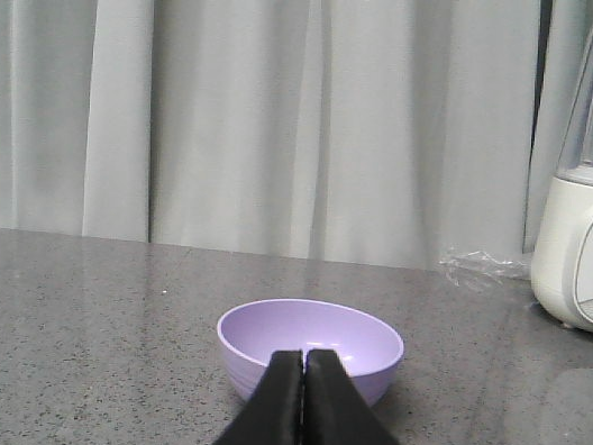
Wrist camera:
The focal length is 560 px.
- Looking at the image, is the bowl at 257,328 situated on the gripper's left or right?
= left
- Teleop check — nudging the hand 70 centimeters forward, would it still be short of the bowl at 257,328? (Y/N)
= N
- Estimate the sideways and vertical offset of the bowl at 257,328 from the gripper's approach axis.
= 3.5 centimeters left, then 14.5 centimeters down
